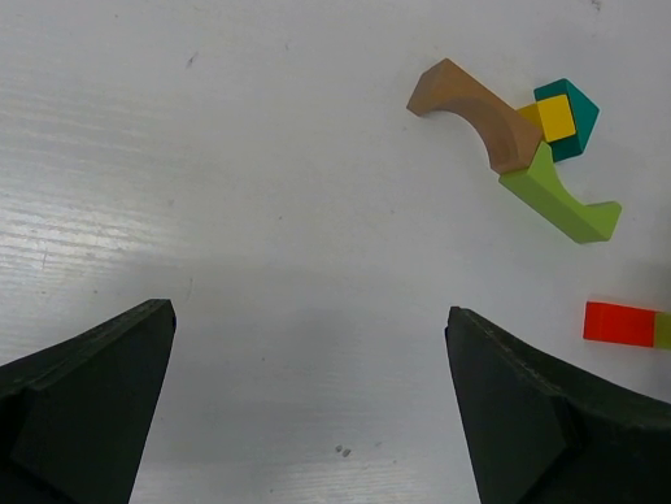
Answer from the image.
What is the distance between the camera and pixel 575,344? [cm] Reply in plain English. The estimated depth of pixel 575,344 from the camera is 33.2 cm.
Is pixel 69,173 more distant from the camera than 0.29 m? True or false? false
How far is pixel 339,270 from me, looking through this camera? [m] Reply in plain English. Pixel 339,270 has a depth from the camera of 0.270 m.
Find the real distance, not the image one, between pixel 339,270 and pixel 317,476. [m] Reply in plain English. Going straight from pixel 339,270 to pixel 317,476 covers 0.107 m.
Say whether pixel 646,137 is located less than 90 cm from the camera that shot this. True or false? true
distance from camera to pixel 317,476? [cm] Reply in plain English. The estimated depth of pixel 317,476 from the camera is 26.0 cm.
